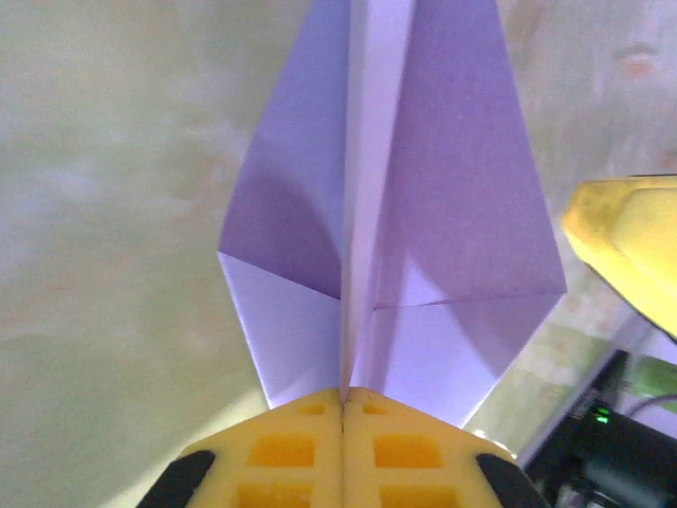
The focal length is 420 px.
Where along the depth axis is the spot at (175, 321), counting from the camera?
8.3 cm
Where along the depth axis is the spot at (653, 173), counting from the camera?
31.5 cm
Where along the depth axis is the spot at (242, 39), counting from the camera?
7.8 cm
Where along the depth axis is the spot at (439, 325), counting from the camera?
11.2 cm
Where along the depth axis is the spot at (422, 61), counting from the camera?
10.0 cm
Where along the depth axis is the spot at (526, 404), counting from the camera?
24.6 cm
